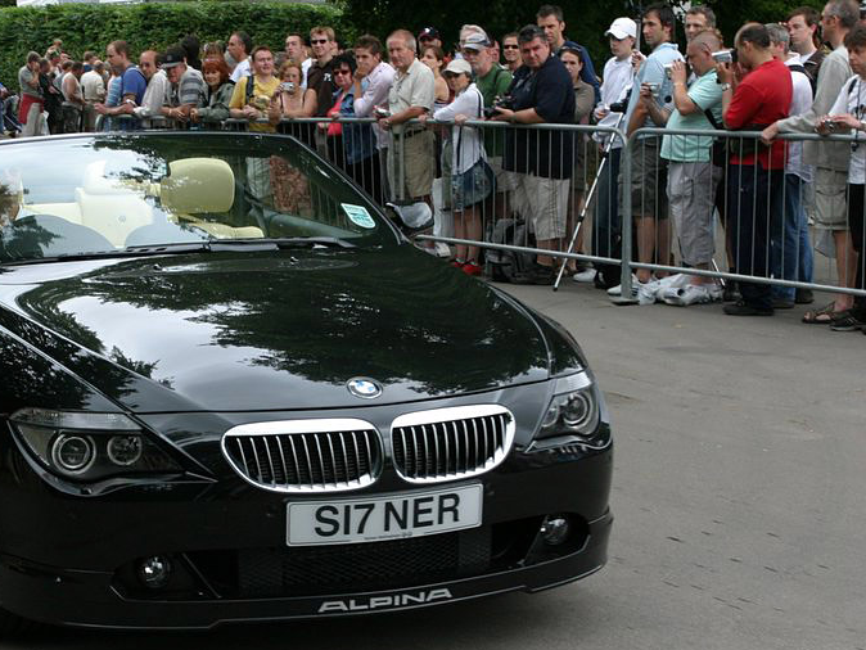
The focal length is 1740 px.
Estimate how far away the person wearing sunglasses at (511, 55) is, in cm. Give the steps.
Edges: (507, 34), (514, 73)
Real size: about 33.2 cm
Size in pixels = sqrt((514 - 507)^2 + (73 - 34)^2) = 40 px
Distance = focal length * real size / size in pixels = 1740 * 33.2 / 40 = 1444.2 cm
